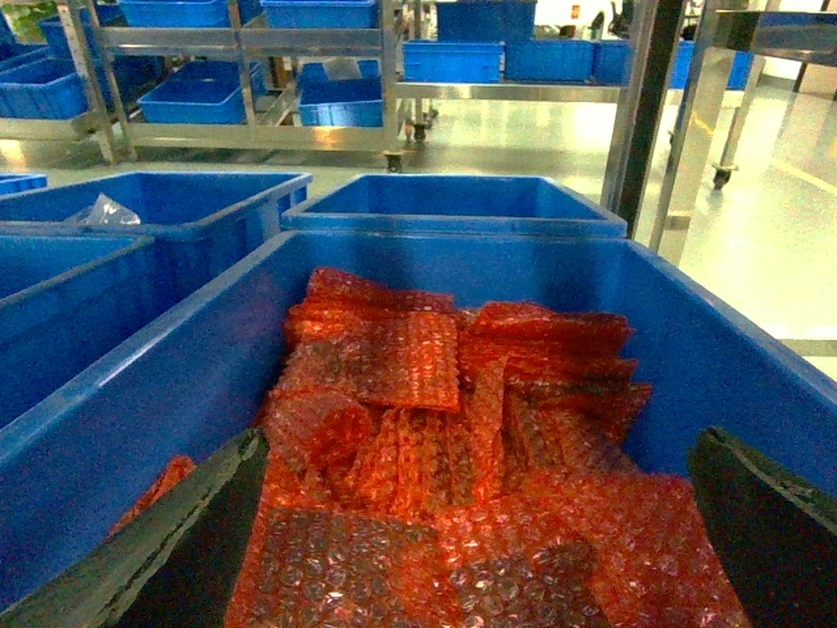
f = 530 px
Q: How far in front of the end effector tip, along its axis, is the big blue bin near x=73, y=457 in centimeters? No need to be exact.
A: 8 cm
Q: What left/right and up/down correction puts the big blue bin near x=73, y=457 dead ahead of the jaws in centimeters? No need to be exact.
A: Left by 16 cm, down by 8 cm
